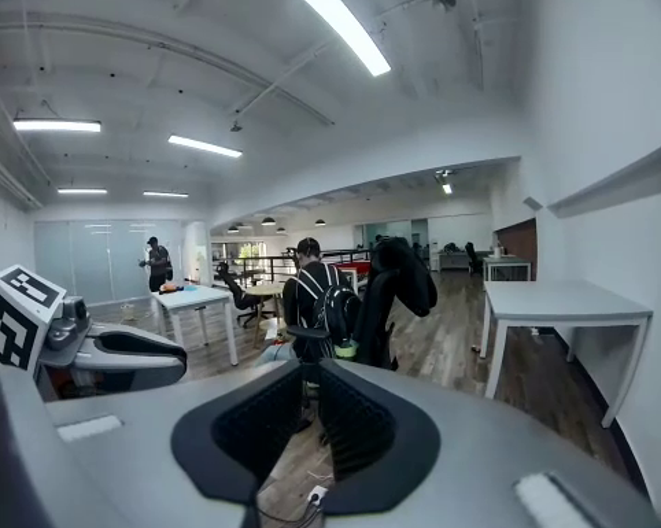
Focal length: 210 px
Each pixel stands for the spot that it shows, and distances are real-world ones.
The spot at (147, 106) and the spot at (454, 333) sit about 5.56 metres from each other.
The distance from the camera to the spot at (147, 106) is 2.02 metres.
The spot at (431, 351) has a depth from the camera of 2.02 metres.
